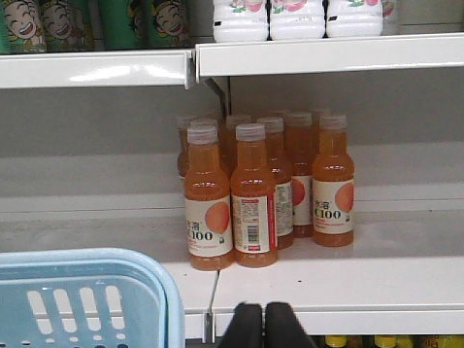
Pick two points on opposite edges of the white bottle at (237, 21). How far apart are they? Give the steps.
True span: about 6.0 cm
Edge pixels: (214, 21), (267, 21)
Span in the image = 267 - 214 = 53 px
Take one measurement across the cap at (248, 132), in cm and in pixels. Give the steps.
True span: about 3.7 cm
Edge pixels: (236, 132), (264, 132)
Span in the image = 264 - 236 = 28 px
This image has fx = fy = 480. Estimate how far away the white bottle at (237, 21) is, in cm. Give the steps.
Distance = focal length * true span / span in the image = 480 * 6.0 / 53 = 54.3 cm
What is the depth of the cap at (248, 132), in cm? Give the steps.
Distance = focal length * true span / span in the image = 480 * 3.7 / 28 = 63.4 cm
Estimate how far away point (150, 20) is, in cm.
71.8
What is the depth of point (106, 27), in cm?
74.0
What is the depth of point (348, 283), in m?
0.627
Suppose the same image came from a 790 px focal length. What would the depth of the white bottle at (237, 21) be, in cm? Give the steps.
Distance = focal length * true span / span in the image = 790 * 6.0 / 53 = 89.4 cm
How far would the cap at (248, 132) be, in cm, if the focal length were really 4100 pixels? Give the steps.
Distance = focal length * true span / span in the image = 4100 * 3.7 / 28 = 541.8 cm
